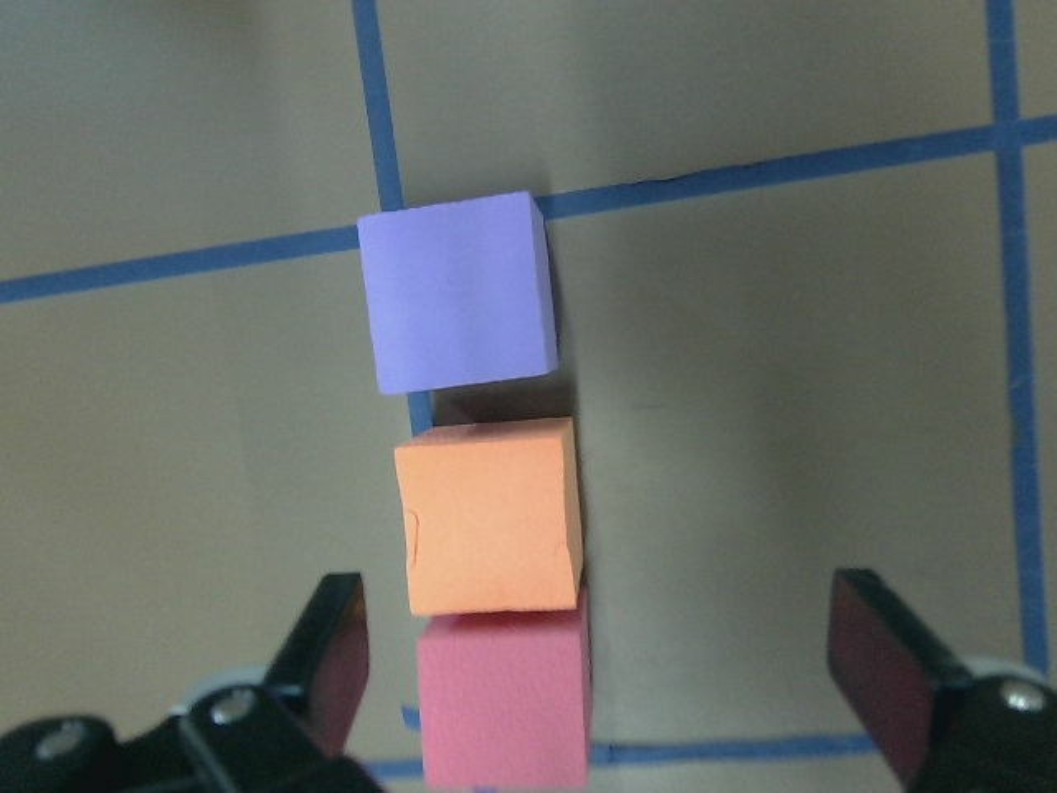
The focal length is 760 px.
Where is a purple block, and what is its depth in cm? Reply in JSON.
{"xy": [456, 273], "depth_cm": 26.8}
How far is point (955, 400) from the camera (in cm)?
31.0
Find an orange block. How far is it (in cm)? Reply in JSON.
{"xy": [489, 496], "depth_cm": 27.3}
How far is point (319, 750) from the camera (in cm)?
8.9
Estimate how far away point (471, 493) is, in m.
0.273
